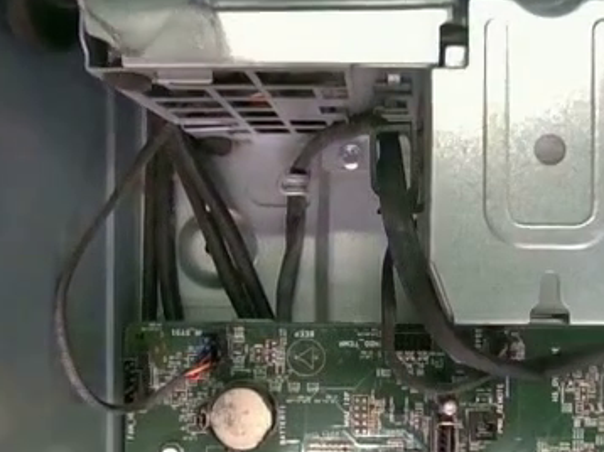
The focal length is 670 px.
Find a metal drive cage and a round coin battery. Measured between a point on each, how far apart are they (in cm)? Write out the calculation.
Metal drive cage: at (547, 91), depth ≈ 13.8 cm
Round coin battery: at (238, 415), depth ≈ 21.7 cm
Offset in the image plane ≈ 11.7 cm
Depth offset = 21.7 - 13.8 = 7.9 cm
Distance = √(offset in the image plane² + depth offset²) = √(11.7² + 7.9²) = 14.1 cm
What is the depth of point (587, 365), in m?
0.21
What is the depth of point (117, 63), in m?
0.15
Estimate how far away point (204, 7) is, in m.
0.14
